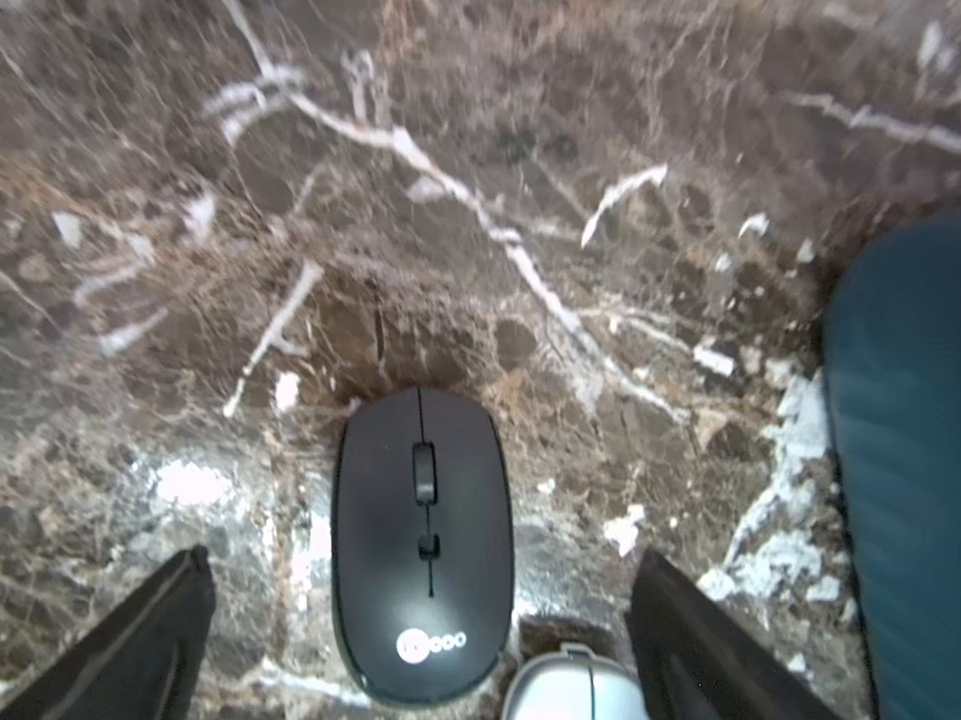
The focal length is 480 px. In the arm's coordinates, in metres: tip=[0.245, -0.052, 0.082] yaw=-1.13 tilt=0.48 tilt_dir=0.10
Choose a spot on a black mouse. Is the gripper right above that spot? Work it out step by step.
Black mouse: at (421, 486)
Going straight down, the gripper lands at: (389, 481)
Offset right in the picture ≈ 0.009 m
Offset up in the picture ≈ -0.001 m
Picture right, in the arm's axes = (cos(yaw), sin(yaw)) = (cos(-1.13), sin(-1.13)) = (0.427, -0.904)
Picture up, in the arm's axes = (-sin(yaw), cos(yaw)) = (0.904, 0.427)
Move = offset right * picture right + offset up * picture up = 0.009 * (0.427, -0.904) + (-0.001) * (0.904, 0.427) = (0.003, -0.009) m
Target = tip + move = (0.245, -0.052) + (0.003, -0.009) = (0.248, -0.061) m
Length of the move = sqrt(0.003^2 + (-0.009)^2) = 0.009 m
Lined up (within 0.02 m)? 0.009 < 0.02, so yes
